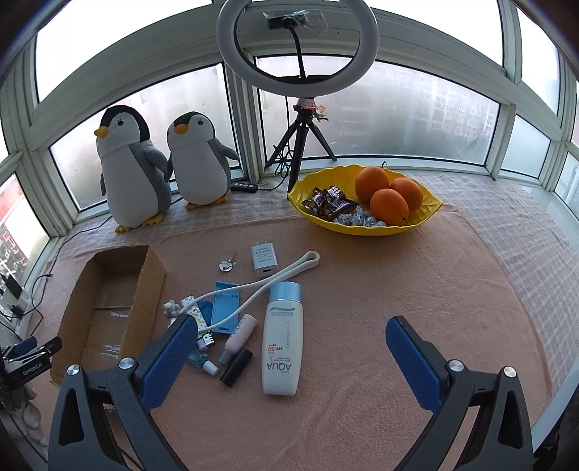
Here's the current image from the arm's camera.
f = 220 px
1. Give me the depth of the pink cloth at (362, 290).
30.8cm.
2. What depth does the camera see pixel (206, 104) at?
41.1cm.
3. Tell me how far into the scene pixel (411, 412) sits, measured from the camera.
18.1cm.
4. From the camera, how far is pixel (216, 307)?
28.4cm.
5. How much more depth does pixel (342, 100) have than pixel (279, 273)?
12.6cm.
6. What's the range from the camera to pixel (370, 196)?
41.4cm.
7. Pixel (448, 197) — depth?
47.0cm.
